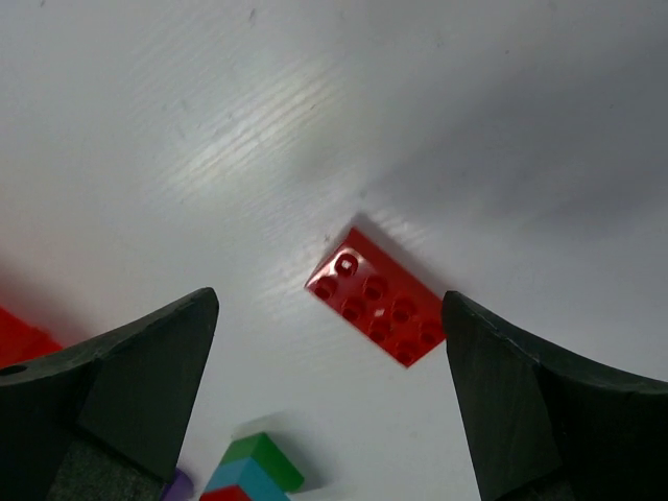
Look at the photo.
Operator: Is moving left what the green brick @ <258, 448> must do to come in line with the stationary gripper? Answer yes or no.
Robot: no
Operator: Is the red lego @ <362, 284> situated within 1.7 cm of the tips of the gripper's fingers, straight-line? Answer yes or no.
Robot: no
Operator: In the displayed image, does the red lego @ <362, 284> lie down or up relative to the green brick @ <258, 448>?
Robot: up
